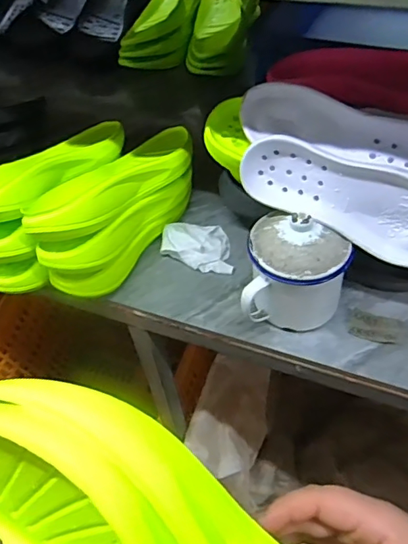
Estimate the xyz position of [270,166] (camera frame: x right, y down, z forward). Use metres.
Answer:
(0.071, -0.113, 0.539)

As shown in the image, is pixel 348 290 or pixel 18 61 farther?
pixel 18 61

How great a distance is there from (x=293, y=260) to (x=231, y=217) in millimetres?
215

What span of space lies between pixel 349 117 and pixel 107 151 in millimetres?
337

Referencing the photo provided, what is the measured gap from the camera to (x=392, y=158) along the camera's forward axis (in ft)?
1.743

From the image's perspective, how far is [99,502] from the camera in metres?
0.246

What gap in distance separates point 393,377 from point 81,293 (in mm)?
369

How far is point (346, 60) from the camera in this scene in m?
0.647

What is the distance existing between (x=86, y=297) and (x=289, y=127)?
0.318m

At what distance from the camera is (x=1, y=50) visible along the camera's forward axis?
3.734 ft

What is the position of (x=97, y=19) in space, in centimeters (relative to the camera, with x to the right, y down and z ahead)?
(-22.9, -54.4, 107.3)

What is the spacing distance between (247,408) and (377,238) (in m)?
0.617

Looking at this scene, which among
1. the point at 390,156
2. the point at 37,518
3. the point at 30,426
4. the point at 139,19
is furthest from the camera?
the point at 139,19

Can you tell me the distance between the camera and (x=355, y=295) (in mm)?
611

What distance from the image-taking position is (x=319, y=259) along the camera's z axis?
0.508 metres

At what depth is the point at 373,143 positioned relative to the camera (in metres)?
0.537

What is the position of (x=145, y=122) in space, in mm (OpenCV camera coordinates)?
(-129, -334, 1119)

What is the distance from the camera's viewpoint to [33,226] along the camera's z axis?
560 millimetres

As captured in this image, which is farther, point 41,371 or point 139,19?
point 41,371

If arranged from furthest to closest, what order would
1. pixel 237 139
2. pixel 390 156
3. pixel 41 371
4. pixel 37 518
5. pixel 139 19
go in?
1. pixel 41 371
2. pixel 139 19
3. pixel 237 139
4. pixel 390 156
5. pixel 37 518

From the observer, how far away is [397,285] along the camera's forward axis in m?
0.613

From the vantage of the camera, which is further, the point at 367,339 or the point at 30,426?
the point at 367,339

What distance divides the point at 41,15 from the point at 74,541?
112.8cm
